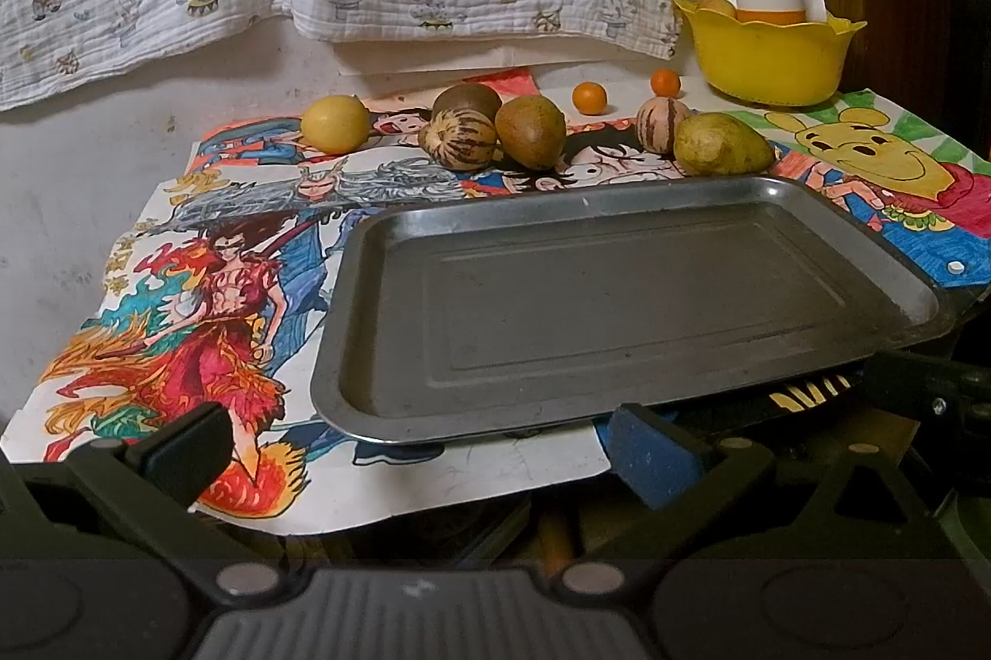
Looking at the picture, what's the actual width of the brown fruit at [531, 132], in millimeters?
Roughly 53 millimeters

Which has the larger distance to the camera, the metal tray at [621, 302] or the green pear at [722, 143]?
The green pear

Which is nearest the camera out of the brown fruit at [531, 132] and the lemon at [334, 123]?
The brown fruit

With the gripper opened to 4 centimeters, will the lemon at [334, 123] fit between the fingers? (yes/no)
No

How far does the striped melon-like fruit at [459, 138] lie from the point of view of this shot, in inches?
Roughly 17.2 inches

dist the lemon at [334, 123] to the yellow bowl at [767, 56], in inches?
Roughly 17.2 inches

